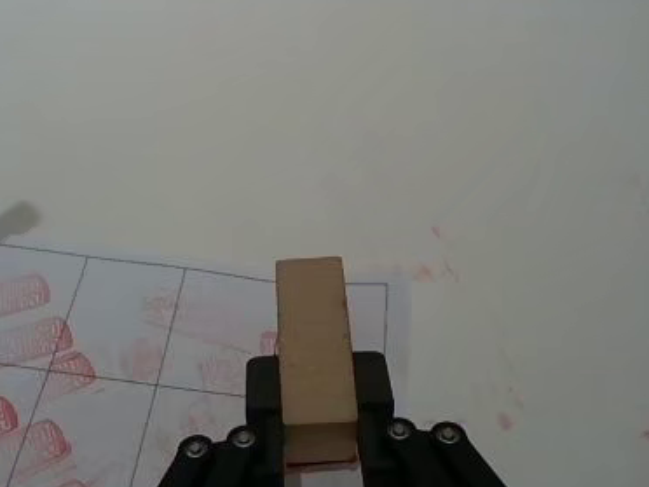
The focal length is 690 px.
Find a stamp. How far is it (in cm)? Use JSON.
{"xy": [316, 342], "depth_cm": 16.5}
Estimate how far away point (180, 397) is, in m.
0.205
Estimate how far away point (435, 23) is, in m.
0.281
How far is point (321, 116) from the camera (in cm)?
25.7
